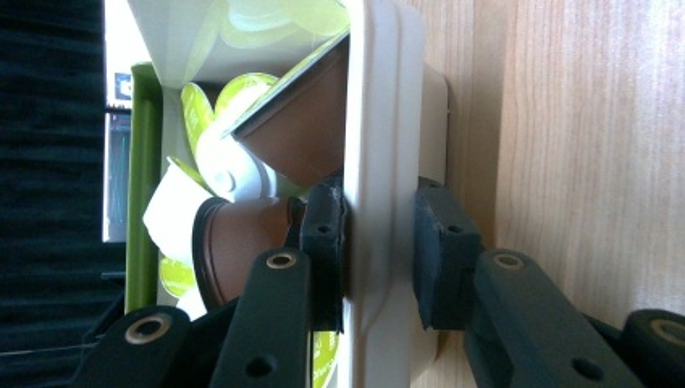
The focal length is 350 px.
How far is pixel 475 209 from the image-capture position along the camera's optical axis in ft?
0.42

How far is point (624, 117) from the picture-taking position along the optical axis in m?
0.08

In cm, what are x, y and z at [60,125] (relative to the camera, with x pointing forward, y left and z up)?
(171.8, 139.4, 34.1)

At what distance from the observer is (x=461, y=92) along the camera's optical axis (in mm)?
137

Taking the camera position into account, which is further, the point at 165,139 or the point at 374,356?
the point at 165,139

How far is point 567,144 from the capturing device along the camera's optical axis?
0.312ft

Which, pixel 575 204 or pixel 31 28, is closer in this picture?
pixel 575 204

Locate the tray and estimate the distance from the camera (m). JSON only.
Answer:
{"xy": [380, 122], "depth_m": 0.081}

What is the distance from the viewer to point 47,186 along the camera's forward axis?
5.642 ft

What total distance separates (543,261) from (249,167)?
90 mm

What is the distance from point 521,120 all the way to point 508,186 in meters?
0.02

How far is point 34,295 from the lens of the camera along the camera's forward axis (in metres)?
1.74

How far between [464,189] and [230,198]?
84 mm

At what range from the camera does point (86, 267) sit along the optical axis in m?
1.80

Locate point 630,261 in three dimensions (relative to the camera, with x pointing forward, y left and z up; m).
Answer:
(0.080, -0.066, -0.015)

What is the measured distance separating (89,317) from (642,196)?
233.6 centimetres

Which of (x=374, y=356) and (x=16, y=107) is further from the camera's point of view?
(x=16, y=107)

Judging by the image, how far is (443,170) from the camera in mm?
137
